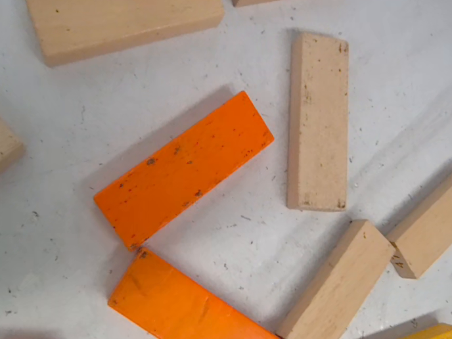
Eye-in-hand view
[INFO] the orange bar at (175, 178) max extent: 3.5 in.
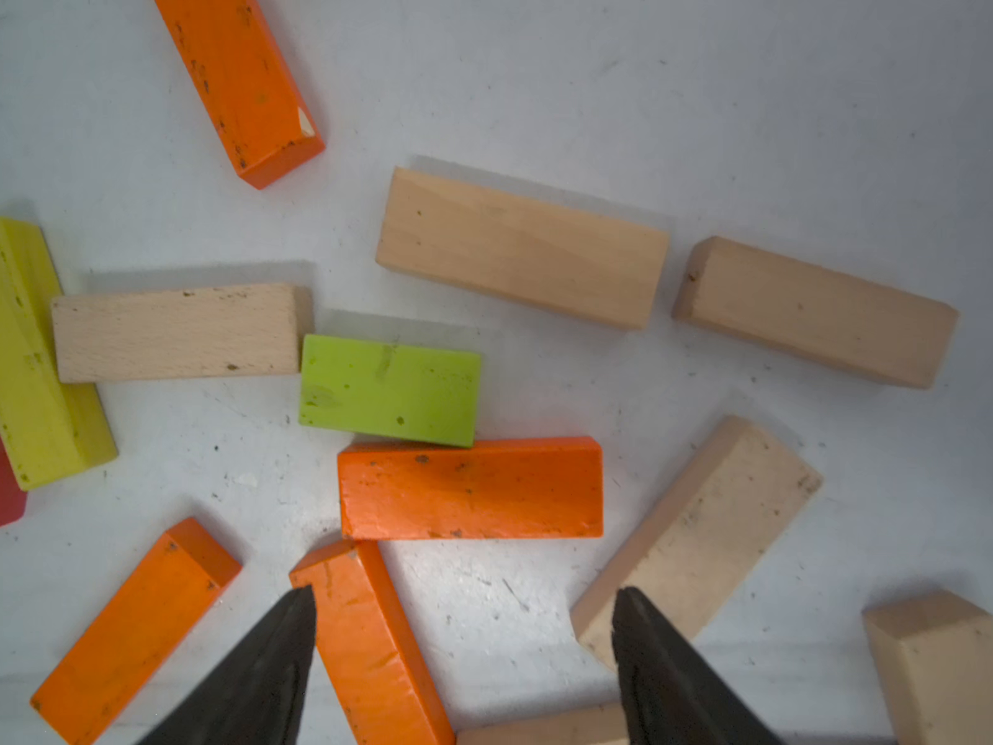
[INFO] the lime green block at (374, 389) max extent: 2.4 in.
